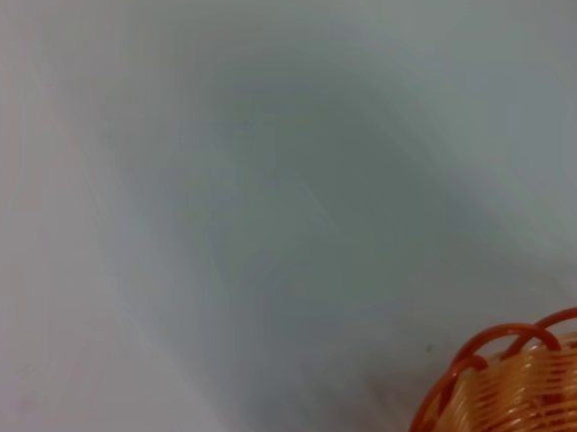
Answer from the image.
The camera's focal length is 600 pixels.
- How far away does the spot at pixel (235,426) sit from the point where this was shot (centimetres)?
- Looking through the camera, the spot at pixel (235,426) is about 20.5 centimetres away.
- The spot at pixel (348,355) is how far from the camera (centimetres)?
- The camera sees the spot at pixel (348,355) at a depth of 22.1 centimetres.
- What is the range offset of the spot at pixel (408,93) behind the spot at pixel (94,256) (centimetres)?
- Relative to the camera, the spot at pixel (408,93) is deeper than the spot at pixel (94,256) by 5.5 centimetres.
- Checking: how far is the spot at pixel (334,5) from my camera right now (centimetres)?
- The photo places the spot at pixel (334,5) at a depth of 29.2 centimetres.
- Could you estimate how far the spot at pixel (296,130) is from the camera (centimetres)?
- In camera coordinates, the spot at pixel (296,130) has a depth of 25.9 centimetres.
- the depth at the spot at pixel (176,64) (centimetres)?
- The spot at pixel (176,64) has a depth from the camera of 26.3 centimetres.
- Not the pixel distance, the real one: how far is the spot at pixel (334,5) from the spot at pixel (235,426) (centimetres)?
- Taking depth into account, the spot at pixel (334,5) and the spot at pixel (235,426) are 19.7 centimetres apart.
